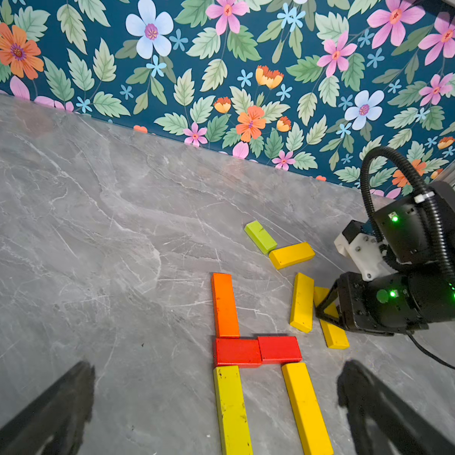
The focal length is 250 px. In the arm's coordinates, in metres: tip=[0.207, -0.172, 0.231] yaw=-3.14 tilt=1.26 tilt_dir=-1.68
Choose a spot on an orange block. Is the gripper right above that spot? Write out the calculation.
Orange block: pixel (223, 292)
Spot straight below the gripper: (148, 448)
Error right in the image ≈ 0.071 m
Error up in the image ≈ 0.164 m
Image right, in the arm's axes = (cos(yaw), sin(yaw)) = (cos(-3.14), sin(-3.14)) = (-1.000, -0.002)
Image up, in the arm's axes = (-sin(yaw), cos(yaw)) = (0.002, -1.000)
Move = error right × image right + error up × image up = 0.071 × (-1.000, -0.002) + 0.164 × (0.002, -1.000) = (-0.071, -0.164) m
Target = tip + move = (0.207, -0.172) + (-0.071, -0.164) = (0.136, -0.336) m
Distance to move = √((-0.071)² + (-0.164)²) = 0.179 m
Lined up (within 0.02 m)? 0.179 ≥ 0.02, so no
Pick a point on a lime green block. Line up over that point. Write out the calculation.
Lime green block: pixel (256, 231)
Spot straight below the gripper: (148, 448)
Error right in the image ≈ 0.133 m
Error up in the image ≈ 0.294 m
Image right, in the arm's axes = (cos(yaw), sin(yaw)) = (cos(-3.14), sin(-3.14)) = (-1.000, -0.002)
Image up, in the arm's axes = (-sin(yaw), cos(yaw)) = (0.002, -1.000)
Move = error right × image right + error up × image up = 0.133 × (-1.000, -0.002) + 0.294 × (0.002, -1.000) = (-0.132, -0.294) m
Target = tip + move = (0.207, -0.172) + (-0.132, -0.294) = (0.075, -0.466) m
Distance to move = √((-0.132)² + (-0.294)²) = 0.322 m
Already lined up (within 0.02 m)? 0.322 ≥ 0.02, so no
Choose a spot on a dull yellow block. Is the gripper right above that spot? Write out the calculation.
Dull yellow block: pixel (286, 256)
Spot straight below the gripper: (148, 448)
Error right in the image ≈ 0.187 m
Error up in the image ≈ 0.252 m
Image right, in the arm's axes = (cos(yaw), sin(yaw)) = (cos(-3.14), sin(-3.14)) = (-1.000, -0.002)
Image up, in the arm's axes = (-sin(yaw), cos(yaw)) = (0.002, -1.000)
Move = error right × image right + error up × image up = 0.187 × (-1.000, -0.002) + 0.252 × (0.002, -1.000) = (-0.186, -0.252) m
Target = tip + move = (0.207, -0.172) + (-0.186, -0.252) = (0.021, -0.424) m
Distance to move = √((-0.186)² + (-0.252)²) = 0.313 m
Lined up (within 0.02 m)? 0.313 ≥ 0.02, so no
